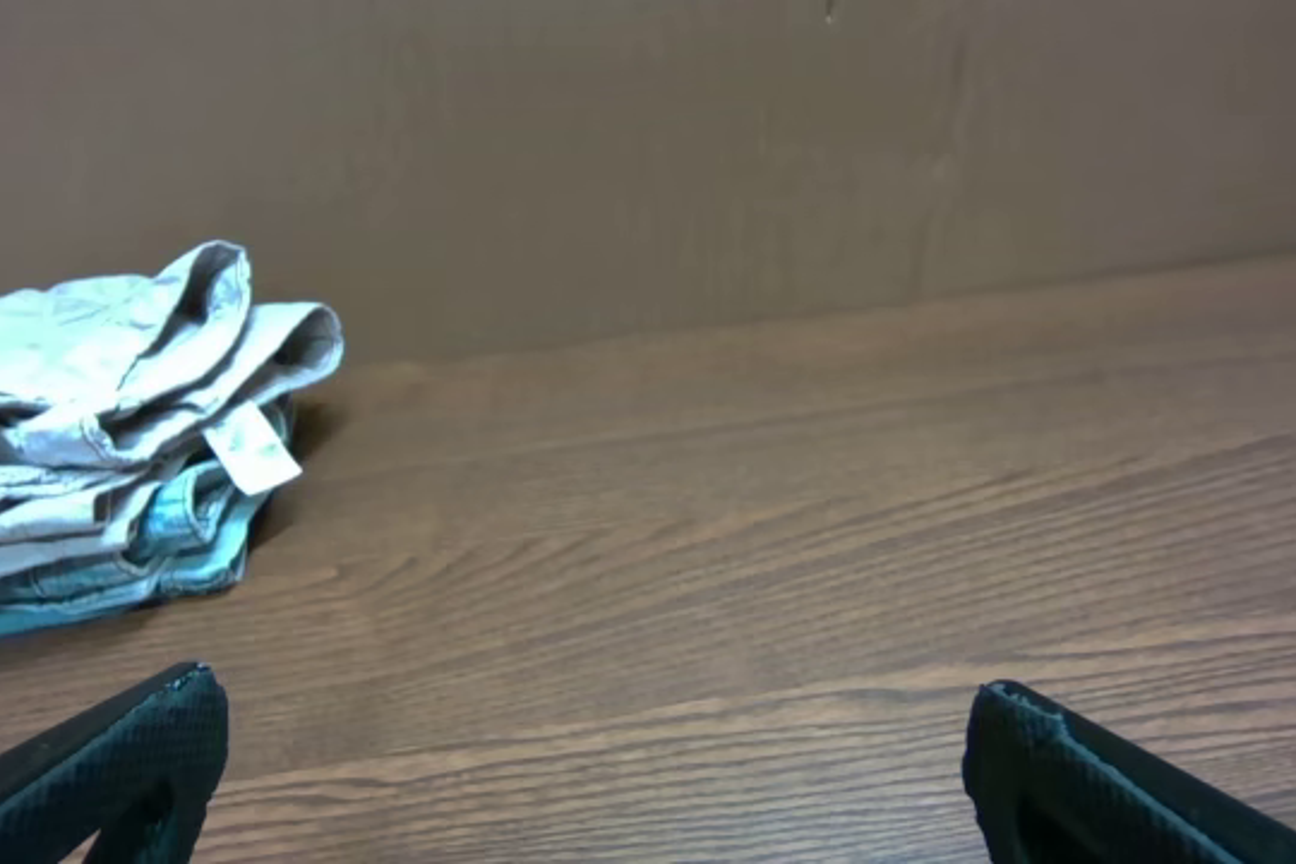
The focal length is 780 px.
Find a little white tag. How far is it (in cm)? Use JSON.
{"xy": [250, 452], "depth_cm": 40.4}
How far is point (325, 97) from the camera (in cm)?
49.9
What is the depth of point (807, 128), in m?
0.556
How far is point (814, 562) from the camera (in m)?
0.372
